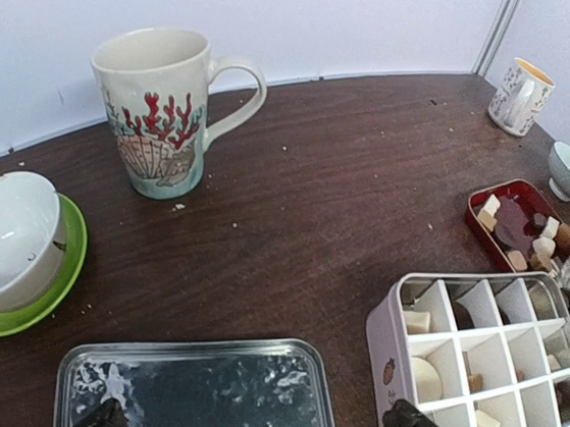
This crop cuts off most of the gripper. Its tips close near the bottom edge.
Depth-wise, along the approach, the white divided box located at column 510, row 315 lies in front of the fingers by 13.1 cm.
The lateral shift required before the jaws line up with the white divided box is 22.3 cm right.
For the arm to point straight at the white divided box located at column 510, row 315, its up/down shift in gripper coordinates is 6.8 cm down.
